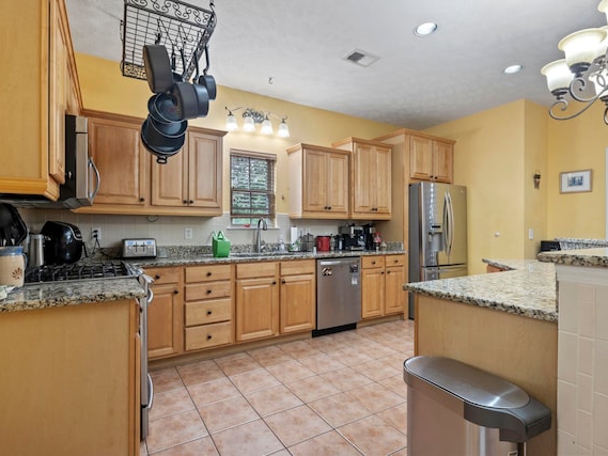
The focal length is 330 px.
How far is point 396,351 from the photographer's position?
3220 millimetres

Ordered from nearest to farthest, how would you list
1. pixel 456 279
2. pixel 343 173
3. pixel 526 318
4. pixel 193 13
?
1. pixel 526 318
2. pixel 456 279
3. pixel 193 13
4. pixel 343 173

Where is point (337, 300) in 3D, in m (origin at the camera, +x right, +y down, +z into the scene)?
(0.37, 0.80, 3.70)

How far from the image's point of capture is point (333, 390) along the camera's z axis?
2453 millimetres

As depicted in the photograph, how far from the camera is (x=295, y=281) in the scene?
344cm

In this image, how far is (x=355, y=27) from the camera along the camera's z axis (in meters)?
2.67

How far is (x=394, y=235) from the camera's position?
14.6 ft

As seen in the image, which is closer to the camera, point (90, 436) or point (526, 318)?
point (526, 318)

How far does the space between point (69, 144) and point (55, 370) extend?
1144 mm

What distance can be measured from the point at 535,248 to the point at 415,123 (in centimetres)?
234

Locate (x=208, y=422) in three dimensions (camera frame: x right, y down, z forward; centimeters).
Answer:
(-58, 119, 205)

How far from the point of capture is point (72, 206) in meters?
2.43

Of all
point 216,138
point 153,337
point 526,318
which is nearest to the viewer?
point 526,318

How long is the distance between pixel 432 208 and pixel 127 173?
342 centimetres

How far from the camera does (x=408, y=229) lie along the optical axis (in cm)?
431

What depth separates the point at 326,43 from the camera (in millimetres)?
2877

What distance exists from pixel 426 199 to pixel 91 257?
3.71m

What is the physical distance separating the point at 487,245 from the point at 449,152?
1.37m

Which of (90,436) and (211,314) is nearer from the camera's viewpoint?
(90,436)

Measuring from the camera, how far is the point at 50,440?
4.39 ft

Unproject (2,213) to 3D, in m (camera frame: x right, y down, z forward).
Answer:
(-1.57, -0.08, 1.73)

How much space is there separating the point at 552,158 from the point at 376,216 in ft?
7.84

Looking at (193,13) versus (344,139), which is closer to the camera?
(193,13)
